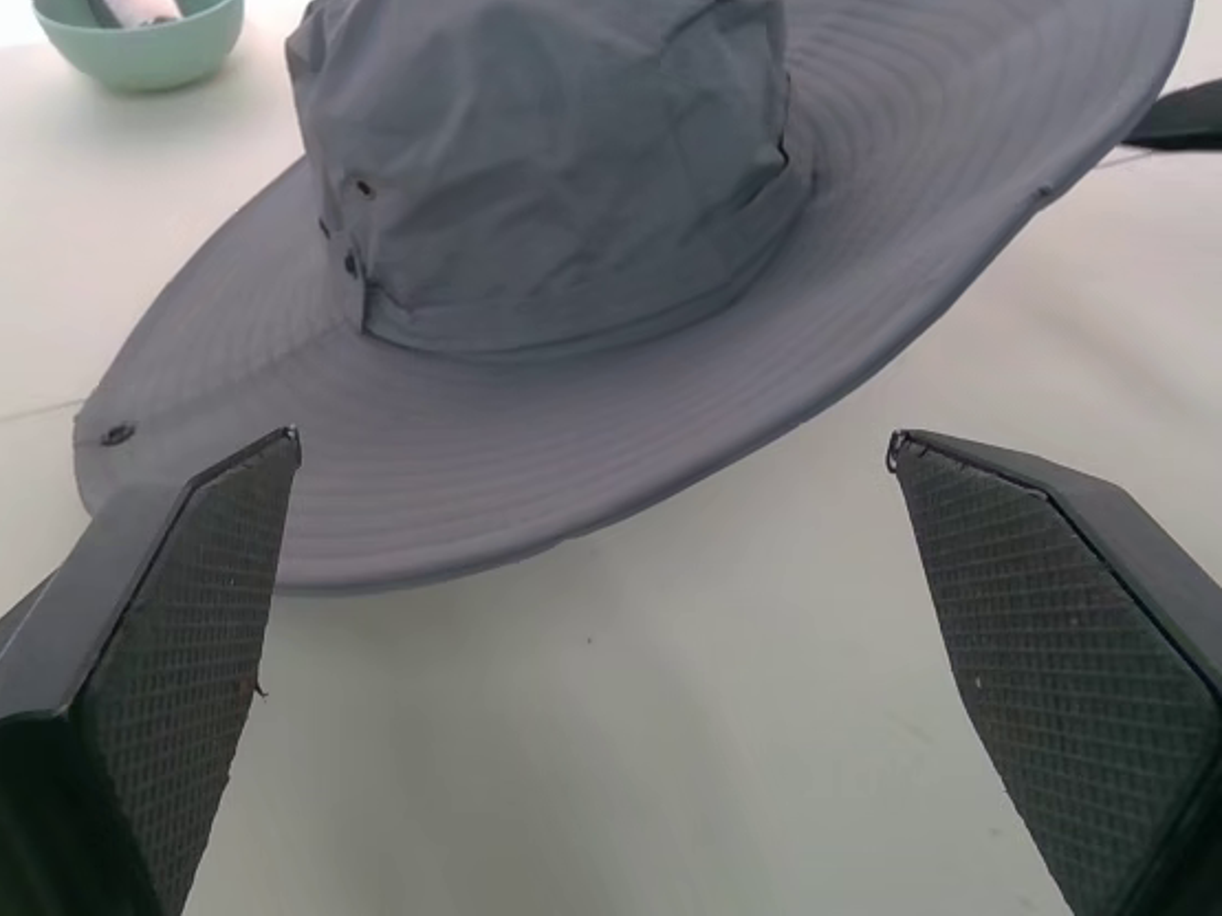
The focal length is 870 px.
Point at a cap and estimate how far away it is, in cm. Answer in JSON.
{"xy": [540, 126], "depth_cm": 21.8}
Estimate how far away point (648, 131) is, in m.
0.217
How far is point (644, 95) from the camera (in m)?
0.214
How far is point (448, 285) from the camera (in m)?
0.250
